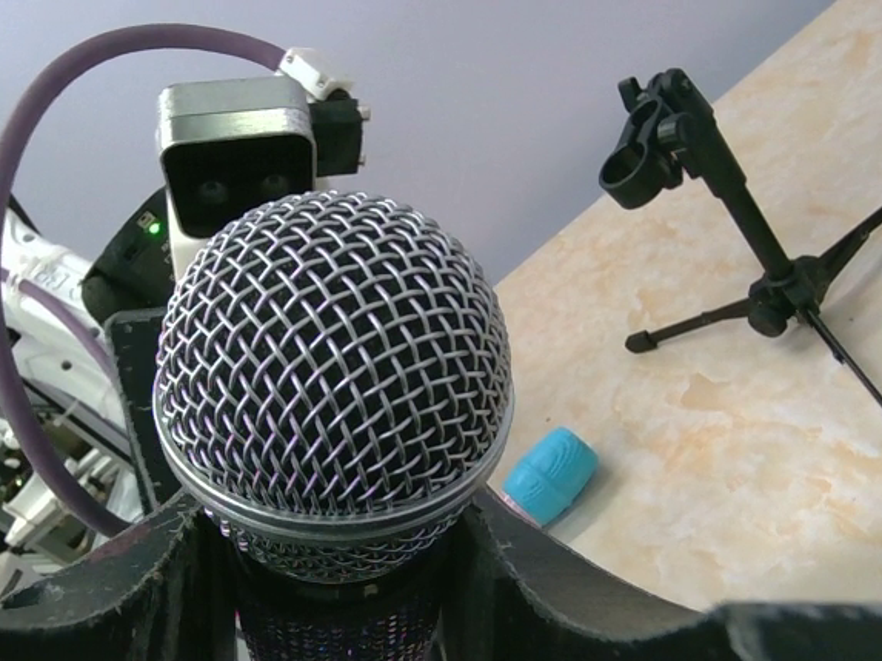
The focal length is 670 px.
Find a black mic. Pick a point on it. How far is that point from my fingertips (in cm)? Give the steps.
Where the fingertips would meet: at (345, 466), depth ≈ 14.9 cm
Black mic: at (333, 384), depth ≈ 8.2 cm
Ahead = object depth - fingertip depth = 8.2 - 14.9 = -6.7 cm
Right of the fingertips ≈ 0.0 cm
Down from the fingertips ≈ -1.9 cm
Straight-line distance = √(ahead² + right² + down²) = √((-6.7)² + 0.0² + (-1.9)²) = 7.0 cm
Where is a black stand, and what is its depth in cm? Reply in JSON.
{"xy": [673, 147], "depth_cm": 32.4}
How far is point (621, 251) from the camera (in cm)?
62.0
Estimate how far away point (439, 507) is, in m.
0.090
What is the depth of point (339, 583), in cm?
9.7
